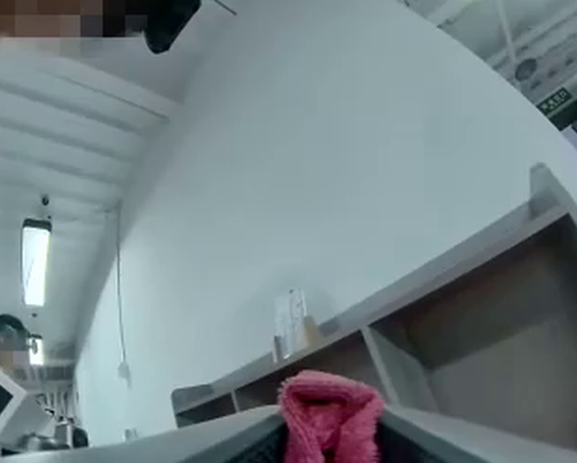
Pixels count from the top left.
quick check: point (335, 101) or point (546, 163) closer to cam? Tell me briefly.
Point (546, 163) is nearer.

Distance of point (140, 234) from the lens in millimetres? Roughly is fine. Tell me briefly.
1502 mm from the camera.

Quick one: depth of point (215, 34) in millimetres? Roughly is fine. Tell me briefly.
It's 1422 mm away.

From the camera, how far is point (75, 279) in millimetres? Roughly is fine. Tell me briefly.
I'd say 2601 mm.

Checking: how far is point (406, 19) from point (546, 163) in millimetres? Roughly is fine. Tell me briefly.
Around 469 mm.

